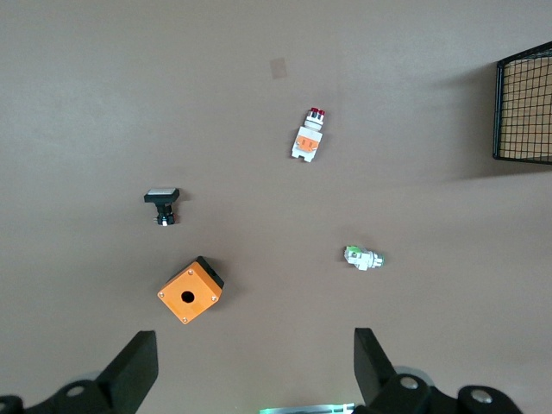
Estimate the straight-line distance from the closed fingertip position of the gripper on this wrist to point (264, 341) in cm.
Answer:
51.1

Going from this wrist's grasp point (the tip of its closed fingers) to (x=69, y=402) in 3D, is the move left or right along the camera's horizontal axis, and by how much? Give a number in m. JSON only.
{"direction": "left", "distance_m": 0.051}

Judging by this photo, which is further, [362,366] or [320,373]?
[320,373]

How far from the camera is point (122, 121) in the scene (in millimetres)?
548

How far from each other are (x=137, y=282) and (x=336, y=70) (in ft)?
1.663

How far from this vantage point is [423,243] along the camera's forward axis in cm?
59.3

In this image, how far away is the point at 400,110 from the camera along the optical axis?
1.782 ft

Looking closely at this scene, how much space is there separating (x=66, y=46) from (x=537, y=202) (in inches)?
32.41

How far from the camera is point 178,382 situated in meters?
0.660

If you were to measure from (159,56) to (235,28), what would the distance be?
5.04 inches

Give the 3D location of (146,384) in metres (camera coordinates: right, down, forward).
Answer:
(-0.055, 0.072, 0.138)

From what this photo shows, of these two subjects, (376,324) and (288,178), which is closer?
(288,178)

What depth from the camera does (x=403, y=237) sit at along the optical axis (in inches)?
23.27

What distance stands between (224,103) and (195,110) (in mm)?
49

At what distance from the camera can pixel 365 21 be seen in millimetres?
514

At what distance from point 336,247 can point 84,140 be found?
46.9 cm

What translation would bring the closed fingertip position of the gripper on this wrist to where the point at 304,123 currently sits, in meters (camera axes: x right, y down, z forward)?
(0.051, -0.202, 0.372)

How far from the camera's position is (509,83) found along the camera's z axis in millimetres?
526

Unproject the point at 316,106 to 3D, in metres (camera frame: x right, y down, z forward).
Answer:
(0.062, -0.169, 0.542)

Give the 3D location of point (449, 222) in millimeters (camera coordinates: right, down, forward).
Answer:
(301, 20, 584)

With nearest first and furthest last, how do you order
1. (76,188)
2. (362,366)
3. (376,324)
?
(362,366) < (76,188) < (376,324)

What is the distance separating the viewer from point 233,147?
0.557m

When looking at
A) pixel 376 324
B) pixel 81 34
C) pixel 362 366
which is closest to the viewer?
pixel 362 366

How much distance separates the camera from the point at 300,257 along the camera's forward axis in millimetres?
600

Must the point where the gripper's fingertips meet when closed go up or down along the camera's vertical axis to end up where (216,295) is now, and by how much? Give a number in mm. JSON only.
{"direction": "down", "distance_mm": 77}

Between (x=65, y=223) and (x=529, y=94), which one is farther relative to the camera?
(x=65, y=223)

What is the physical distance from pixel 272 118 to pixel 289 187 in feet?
0.385
